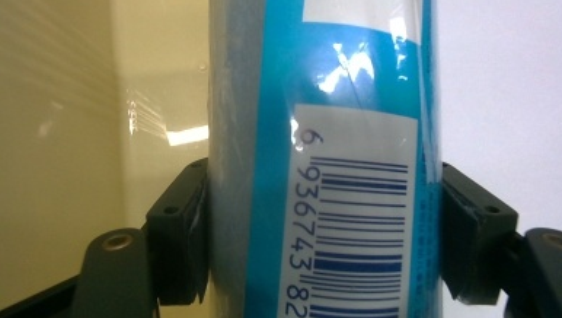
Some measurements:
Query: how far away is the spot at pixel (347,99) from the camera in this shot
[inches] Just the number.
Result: 2.5
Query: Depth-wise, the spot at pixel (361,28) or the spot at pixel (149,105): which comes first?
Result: spot at pixel (361,28)
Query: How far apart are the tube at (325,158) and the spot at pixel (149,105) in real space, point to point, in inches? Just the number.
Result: 9.4
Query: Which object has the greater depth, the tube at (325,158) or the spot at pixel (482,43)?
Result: spot at pixel (482,43)
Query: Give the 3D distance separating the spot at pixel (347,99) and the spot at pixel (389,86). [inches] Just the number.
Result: 0.4
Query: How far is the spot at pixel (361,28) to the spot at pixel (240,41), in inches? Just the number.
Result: 1.0
